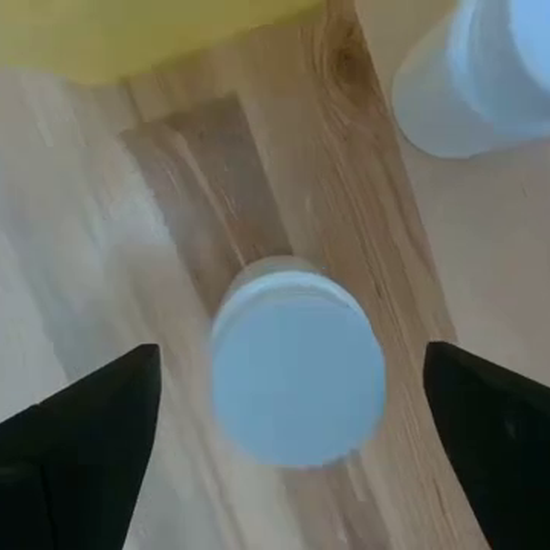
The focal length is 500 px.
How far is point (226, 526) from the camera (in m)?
0.178
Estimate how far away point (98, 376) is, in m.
0.087
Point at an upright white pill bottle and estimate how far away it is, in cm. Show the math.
Pixel: (295, 384)
Edge pixels: (211, 361), (384, 361)
Apparent size = 384 - 211 = 173 px
Actual size ≈ 3.4 cm
Depth = focal length * actual size / apparent size = 500 * 3.4 / 173 = 9.8 cm
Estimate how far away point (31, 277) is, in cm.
16.7
